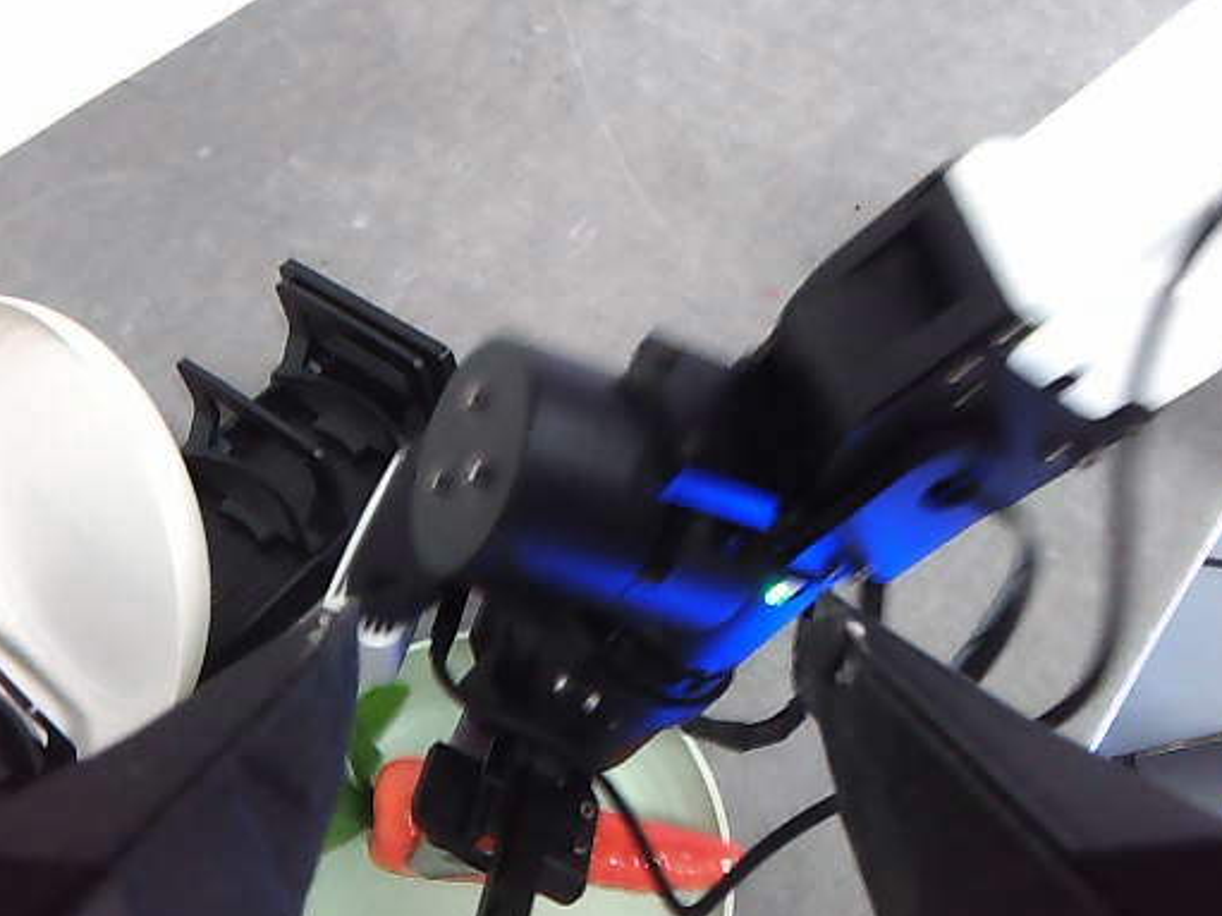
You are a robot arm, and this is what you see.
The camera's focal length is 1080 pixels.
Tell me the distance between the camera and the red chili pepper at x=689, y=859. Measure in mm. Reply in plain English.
Its depth is about 411 mm.

